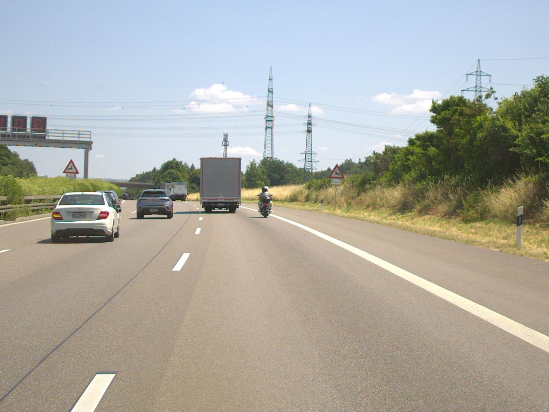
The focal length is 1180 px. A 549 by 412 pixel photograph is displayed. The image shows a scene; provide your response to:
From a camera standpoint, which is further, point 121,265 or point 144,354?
point 121,265

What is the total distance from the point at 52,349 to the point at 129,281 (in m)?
7.90

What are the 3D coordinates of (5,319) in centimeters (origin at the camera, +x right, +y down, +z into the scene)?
(-314, 131, 1372)

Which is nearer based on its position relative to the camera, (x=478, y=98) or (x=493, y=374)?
(x=493, y=374)

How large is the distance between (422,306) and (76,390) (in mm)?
7254

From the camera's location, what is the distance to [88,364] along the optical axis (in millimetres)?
10157

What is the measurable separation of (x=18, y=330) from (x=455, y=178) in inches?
2008

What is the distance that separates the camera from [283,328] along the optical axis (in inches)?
504

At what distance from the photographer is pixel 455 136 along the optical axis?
208 ft

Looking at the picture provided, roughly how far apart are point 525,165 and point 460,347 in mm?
39595

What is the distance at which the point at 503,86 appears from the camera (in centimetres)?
5737

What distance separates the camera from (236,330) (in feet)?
41.6

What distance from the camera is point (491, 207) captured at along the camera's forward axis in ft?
147

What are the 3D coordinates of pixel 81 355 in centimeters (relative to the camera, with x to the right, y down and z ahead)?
(-175, 135, 1068)

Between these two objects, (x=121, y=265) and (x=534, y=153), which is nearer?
(x=121, y=265)

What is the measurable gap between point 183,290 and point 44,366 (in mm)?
7383

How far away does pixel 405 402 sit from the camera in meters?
8.47

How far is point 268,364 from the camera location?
10.3 m

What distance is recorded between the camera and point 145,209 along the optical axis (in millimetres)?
57983

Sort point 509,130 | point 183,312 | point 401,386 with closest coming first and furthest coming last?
point 401,386 < point 183,312 < point 509,130

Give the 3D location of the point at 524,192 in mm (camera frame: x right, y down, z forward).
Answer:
(9313, -505, 43749)

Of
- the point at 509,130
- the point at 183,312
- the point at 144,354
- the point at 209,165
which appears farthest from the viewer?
the point at 209,165

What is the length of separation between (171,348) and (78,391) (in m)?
2.35
